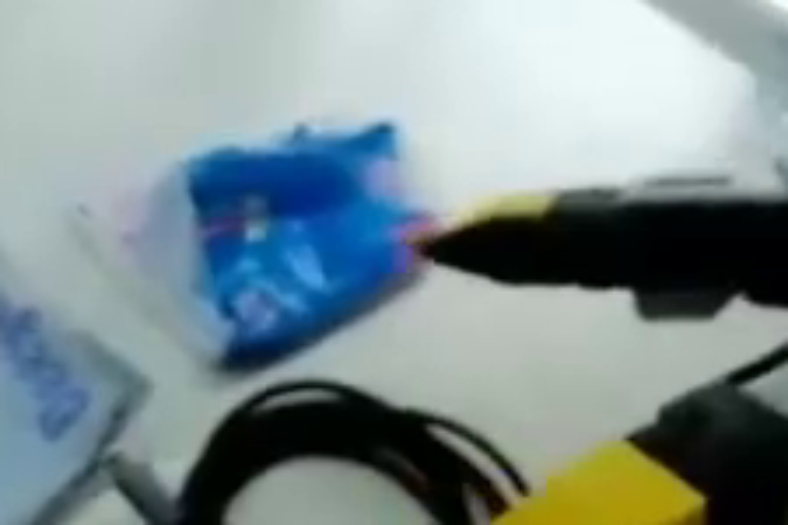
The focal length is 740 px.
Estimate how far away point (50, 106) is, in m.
0.31
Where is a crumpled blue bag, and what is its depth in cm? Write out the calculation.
Pixel: (285, 232)
Edge pixels: (223, 144), (315, 340)
Span in the image = √((315 - 223)² + (340 - 144)²) = 217 px
True span ≈ 7.7 cm
Depth = focal length × true span / span in the image = 740 × 7.7 / 217 = 26.3 cm
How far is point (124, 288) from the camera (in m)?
0.25
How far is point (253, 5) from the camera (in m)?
0.51
